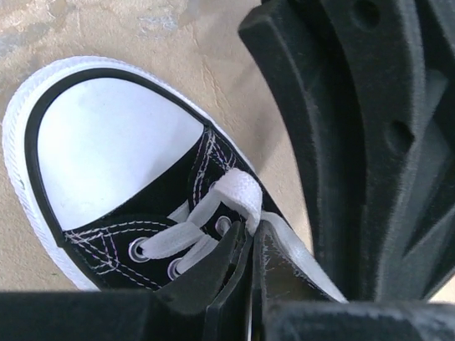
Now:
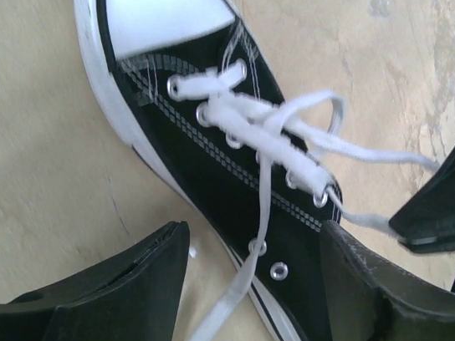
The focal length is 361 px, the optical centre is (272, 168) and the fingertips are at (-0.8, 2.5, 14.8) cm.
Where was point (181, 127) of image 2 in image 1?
[148, 287]
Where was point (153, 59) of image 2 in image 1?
[106, 227]
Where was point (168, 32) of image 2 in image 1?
[119, 190]
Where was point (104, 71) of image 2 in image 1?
[53, 243]
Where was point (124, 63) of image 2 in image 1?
[72, 235]
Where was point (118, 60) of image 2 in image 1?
[65, 233]
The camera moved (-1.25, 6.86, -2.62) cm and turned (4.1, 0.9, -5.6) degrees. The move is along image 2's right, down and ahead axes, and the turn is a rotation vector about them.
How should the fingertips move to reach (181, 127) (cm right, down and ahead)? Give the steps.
In image 1: (148, 287)
Lens distortion: small
Corrected for the turn = (148, 287) rotated by (-4.1, -0.9, 5.6) degrees = (126, 304)
Parallax in y = 304 - 127 = 177 px
Pixels from centre = 304 - 168 = 136 px
Depth = (focal length * move down - pixels from centre * move ahead) / parallax = (361 * 6.86 - 136 * (-2.62)) / 177 = (2476.46 - (-356.32)) / 177 = 2832.78 / 177 = 16.0 cm
Right of the camera = (x - centre x) * depth / focal length = (181 - 272) * 16.0 / 361 = -4.0 cm
Down from the camera = (y - centre y) * depth / focal length = (127 - 168) * 16.0 / 361 = -1.8 cm
From the fingertips = (right, down, depth) - fingertips = (-4.0, -1.8, 16.0) - (-0.8, 2.5, 14.8) = (-3.2, -4.3, 1.2) cm
Between the fingers? no
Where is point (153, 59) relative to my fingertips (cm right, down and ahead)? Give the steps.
In image 1: (106, 227)
Lens distortion: small
Corrected for the turn = (106, 227) rotated by (-4.1, -0.9, 5.6) degrees = (91, 237)
Parallax in y = 237 - 59 = 178 px
Pixels from centre = 237 - 168 = 69 px
Depth = (focal length * move down - pixels from centre * move ahead) / parallax = (361 * 6.86 - 69 * (-2.62)) / 178 = (2476.46 - (-180.78)) / 178 = 2657.24 / 178 = 14.9 cm
Right of the camera = (x - centre x) * depth / focal length = (153 - 272) * 14.9 / 361 = -4.9 cm
Down from the camera = (y - centre y) * depth / focal length = (59 - 168) * 14.9 / 361 = -4.5 cm
From the fingertips = (right, down, depth) - fingertips = (-4.9, -4.5, 14.9) - (-0.8, 2.5, 14.8) = (-4.1, -7.0, 0.1) cm
Between the fingers? no
